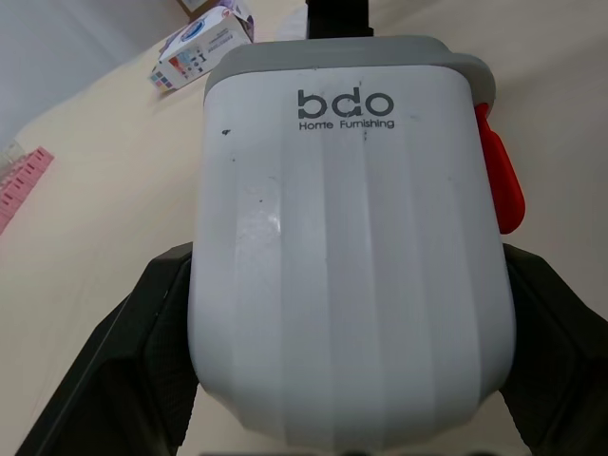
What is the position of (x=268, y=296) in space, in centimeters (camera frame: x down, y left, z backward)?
(1.2, 0.6, -6.5)

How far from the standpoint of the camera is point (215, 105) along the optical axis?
0.083m

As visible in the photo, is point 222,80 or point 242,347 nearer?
point 242,347

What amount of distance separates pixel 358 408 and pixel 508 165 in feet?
0.216

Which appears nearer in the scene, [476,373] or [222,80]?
[476,373]

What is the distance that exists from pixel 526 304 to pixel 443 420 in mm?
26

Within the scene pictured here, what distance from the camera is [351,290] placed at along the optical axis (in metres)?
0.064

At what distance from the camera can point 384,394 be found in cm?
6.0

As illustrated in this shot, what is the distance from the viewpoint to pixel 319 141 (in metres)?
0.074

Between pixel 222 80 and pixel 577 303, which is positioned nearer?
pixel 577 303

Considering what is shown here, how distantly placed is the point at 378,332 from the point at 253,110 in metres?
0.052

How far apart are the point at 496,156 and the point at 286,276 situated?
0.061 metres

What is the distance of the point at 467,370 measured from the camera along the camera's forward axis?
62 mm

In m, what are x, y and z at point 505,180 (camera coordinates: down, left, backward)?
(-0.011, -0.048, -0.087)

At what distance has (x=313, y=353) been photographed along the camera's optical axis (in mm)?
62

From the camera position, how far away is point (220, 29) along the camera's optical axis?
14.96 inches

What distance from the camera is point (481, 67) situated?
0.086 m

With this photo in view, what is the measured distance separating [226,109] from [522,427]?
87 millimetres

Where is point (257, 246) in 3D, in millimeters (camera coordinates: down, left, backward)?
(4, 8, -68)

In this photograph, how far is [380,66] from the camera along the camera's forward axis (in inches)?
3.24

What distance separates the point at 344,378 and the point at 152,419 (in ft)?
0.110
